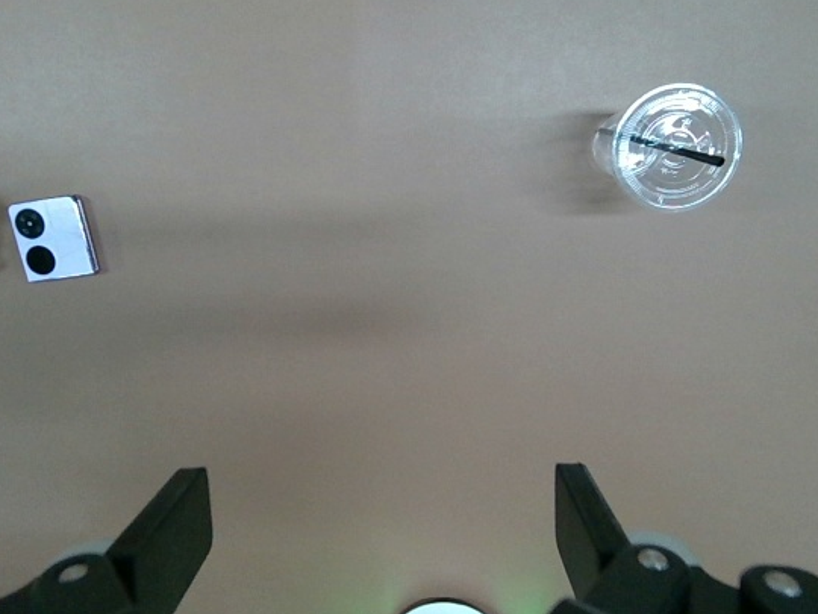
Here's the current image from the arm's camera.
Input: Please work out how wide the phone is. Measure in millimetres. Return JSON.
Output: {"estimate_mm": 82}
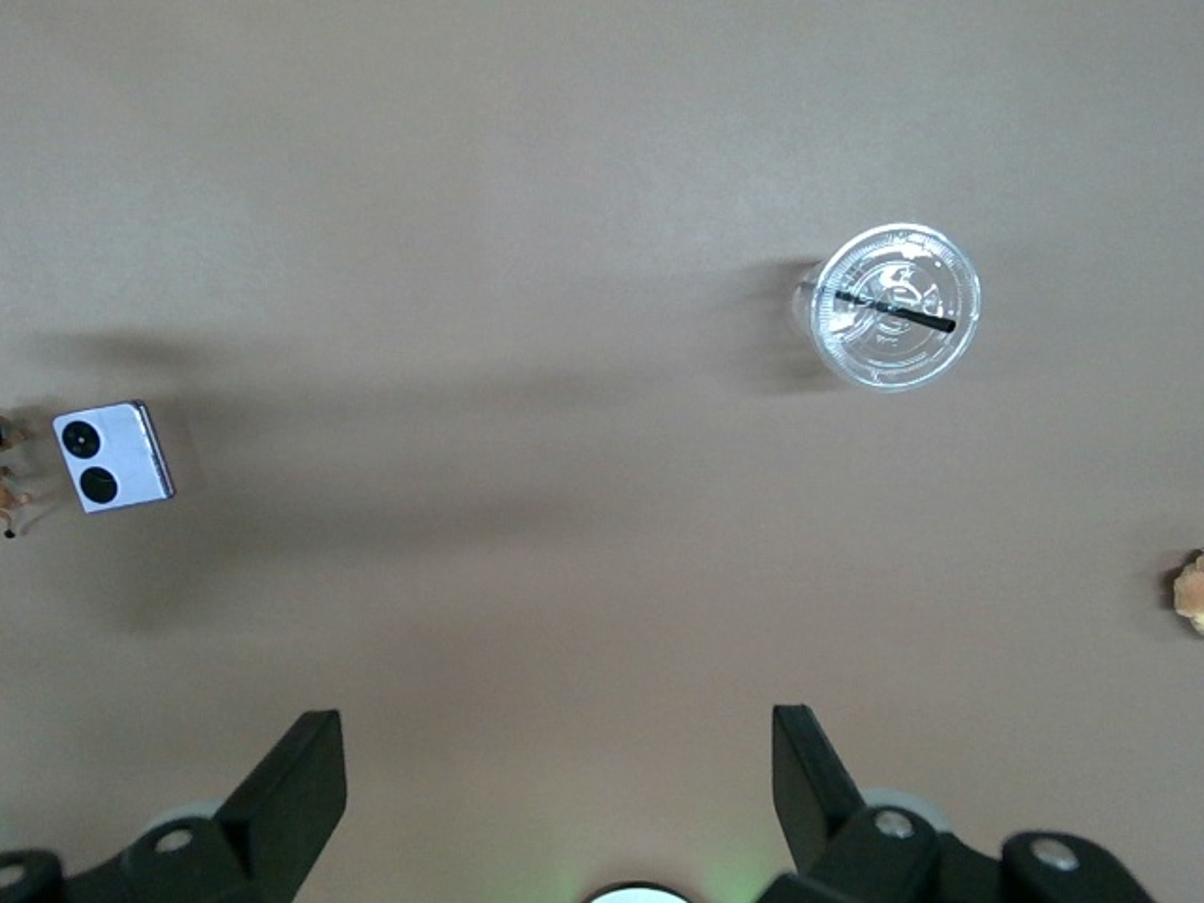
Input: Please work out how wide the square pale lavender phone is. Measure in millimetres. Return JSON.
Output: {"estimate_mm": 81}
